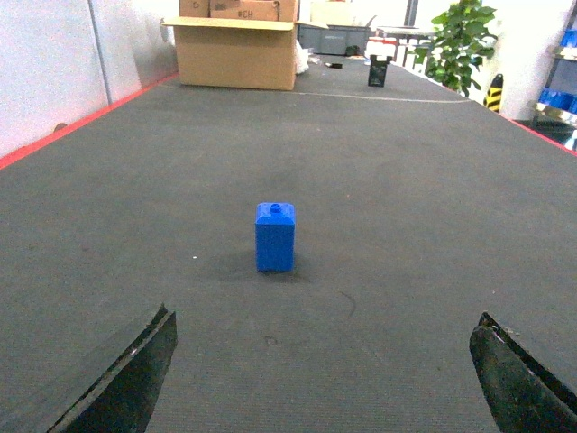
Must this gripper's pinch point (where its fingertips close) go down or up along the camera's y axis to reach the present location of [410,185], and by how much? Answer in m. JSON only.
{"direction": "up", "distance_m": 0.101}

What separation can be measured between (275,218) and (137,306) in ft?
0.585

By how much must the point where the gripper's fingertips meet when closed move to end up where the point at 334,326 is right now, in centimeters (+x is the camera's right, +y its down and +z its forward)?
(3.2, 8.4, 28.1)

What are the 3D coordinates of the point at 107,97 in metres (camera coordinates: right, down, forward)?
(-0.600, -0.406, 1.153)

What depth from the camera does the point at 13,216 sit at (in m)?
0.543

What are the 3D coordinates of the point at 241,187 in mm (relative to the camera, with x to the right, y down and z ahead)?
(-101, -69, 665)

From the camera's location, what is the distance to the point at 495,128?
3.655 ft

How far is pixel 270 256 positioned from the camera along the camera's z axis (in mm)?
441

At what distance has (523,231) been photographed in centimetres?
57.3

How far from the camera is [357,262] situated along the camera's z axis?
478mm

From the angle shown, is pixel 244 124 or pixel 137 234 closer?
pixel 137 234

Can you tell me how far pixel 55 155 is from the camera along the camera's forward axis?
0.756 m

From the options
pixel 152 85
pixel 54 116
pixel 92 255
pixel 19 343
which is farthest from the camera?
pixel 152 85

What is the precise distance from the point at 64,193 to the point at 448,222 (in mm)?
642

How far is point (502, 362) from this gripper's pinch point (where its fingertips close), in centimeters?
4.4

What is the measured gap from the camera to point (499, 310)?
0.412 m

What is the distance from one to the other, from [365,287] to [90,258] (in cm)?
34.7

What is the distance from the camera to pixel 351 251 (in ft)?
1.643

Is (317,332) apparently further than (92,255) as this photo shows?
No

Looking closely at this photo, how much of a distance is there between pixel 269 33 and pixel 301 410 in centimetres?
137.0

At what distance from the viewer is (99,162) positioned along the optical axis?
0.734 m

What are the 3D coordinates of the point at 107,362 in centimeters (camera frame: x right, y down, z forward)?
(-5.0, 3.7, 9.6)

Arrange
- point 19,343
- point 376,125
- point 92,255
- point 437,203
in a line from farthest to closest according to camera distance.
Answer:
point 376,125 → point 437,203 → point 92,255 → point 19,343

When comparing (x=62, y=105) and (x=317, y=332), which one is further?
(x=62, y=105)

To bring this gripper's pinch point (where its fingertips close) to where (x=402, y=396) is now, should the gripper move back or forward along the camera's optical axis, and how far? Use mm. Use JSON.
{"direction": "forward", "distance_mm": 215}

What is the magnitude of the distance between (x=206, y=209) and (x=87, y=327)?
26.4 cm

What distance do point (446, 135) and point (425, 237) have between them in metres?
0.601
